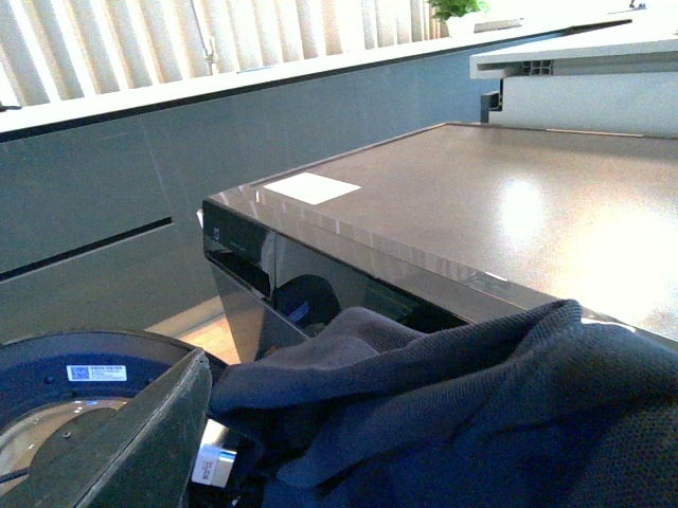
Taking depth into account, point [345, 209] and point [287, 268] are 9 centimeters apart.
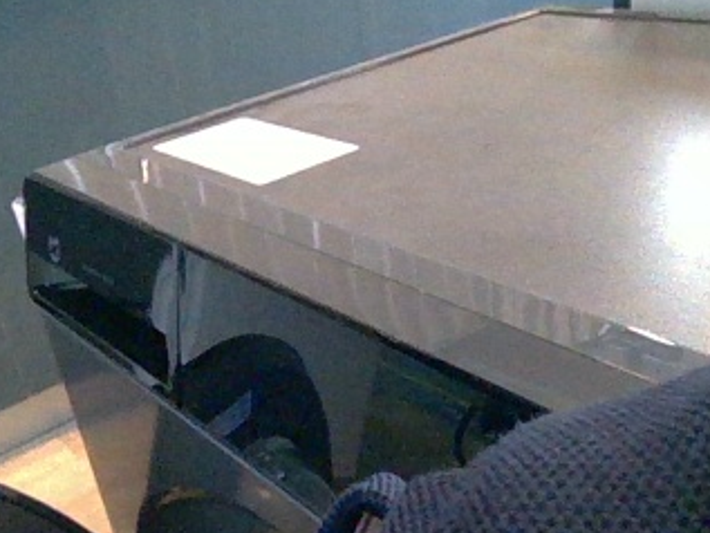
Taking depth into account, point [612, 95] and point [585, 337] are 29 centimeters apart.
